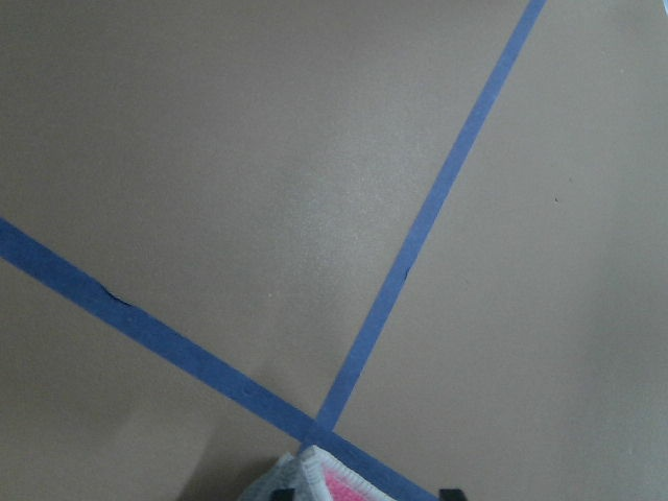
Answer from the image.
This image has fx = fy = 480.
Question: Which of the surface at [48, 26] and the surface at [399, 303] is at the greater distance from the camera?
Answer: The surface at [399, 303] is the more distant one.

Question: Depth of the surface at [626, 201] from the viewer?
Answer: Approximately 32.5 cm.

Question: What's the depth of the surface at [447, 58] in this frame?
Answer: Its depth is about 25.8 cm.

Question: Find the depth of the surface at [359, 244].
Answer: Roughly 21.9 cm.

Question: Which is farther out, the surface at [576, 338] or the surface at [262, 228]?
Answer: The surface at [576, 338] lies farther out.

